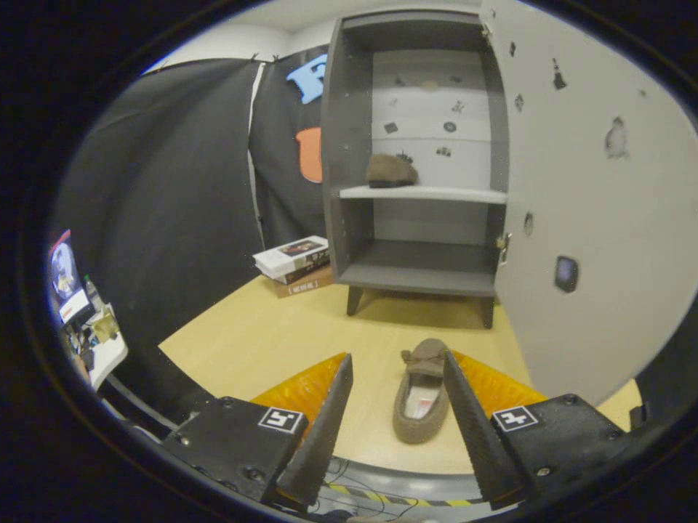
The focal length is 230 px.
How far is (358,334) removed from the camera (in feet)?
1.683

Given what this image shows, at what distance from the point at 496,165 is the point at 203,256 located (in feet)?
3.847

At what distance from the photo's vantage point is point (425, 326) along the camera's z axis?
0.515 m

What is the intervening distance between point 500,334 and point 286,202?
0.998 m

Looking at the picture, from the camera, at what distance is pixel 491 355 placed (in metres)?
0.375

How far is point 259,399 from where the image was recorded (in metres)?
0.084

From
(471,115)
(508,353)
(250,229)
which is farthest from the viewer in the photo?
(250,229)

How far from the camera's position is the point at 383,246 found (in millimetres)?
675

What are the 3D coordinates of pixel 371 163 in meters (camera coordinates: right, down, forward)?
(0.039, -0.233, 0.442)

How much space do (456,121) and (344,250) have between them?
0.526 meters

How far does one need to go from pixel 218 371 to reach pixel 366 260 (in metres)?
0.482

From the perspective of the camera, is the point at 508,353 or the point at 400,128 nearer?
the point at 508,353

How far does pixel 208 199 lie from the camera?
2.950 ft

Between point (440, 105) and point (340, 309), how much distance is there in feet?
2.423

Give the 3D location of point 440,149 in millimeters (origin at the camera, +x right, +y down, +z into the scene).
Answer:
(242, -367, 555)

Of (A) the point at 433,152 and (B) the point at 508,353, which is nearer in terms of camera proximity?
(B) the point at 508,353

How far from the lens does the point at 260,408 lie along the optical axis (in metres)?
0.070

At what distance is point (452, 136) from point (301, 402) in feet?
2.351

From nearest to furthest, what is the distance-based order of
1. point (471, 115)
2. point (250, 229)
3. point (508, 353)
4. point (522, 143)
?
point (522, 143)
point (508, 353)
point (471, 115)
point (250, 229)

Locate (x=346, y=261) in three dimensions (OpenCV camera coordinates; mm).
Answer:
(-7, -1, 558)

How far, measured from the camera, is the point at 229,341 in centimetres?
49.9

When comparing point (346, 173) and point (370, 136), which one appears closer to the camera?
point (346, 173)

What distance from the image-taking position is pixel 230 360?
0.433 meters
